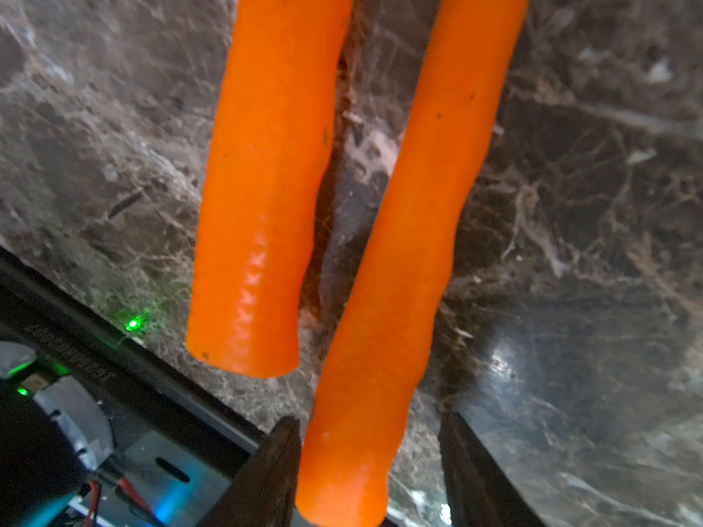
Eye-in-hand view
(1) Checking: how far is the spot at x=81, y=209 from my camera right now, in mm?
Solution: From the lens, the spot at x=81, y=209 is about 104 millimetres away.
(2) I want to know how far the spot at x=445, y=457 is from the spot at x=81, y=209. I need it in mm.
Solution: Taking depth into account, the spot at x=445, y=457 and the spot at x=81, y=209 are 139 millimetres apart.
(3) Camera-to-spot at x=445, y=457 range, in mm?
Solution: Seen from the camera, the spot at x=445, y=457 lies at a depth of 88 millimetres.
